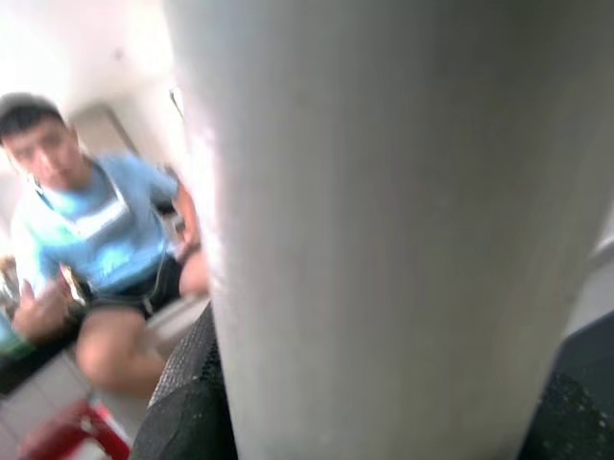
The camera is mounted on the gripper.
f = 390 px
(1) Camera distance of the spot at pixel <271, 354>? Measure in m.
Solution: Approximately 0.061 meters.
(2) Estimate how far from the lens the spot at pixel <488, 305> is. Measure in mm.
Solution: Approximately 52 millimeters.
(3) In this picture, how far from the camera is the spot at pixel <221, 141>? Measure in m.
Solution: Approximately 0.053 meters.
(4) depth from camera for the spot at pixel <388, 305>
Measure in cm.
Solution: Approximately 5.2 centimeters.
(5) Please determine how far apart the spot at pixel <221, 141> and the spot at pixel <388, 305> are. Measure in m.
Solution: Approximately 0.031 meters.
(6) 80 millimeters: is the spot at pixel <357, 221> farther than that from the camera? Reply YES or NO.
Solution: NO.
